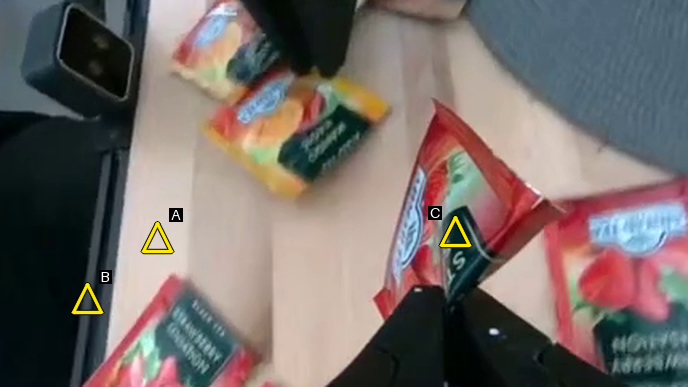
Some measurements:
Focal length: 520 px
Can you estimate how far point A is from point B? 4.9 cm.
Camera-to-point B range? 28.0 cm.
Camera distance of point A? 27.7 cm.
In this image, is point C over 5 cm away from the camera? Yes.
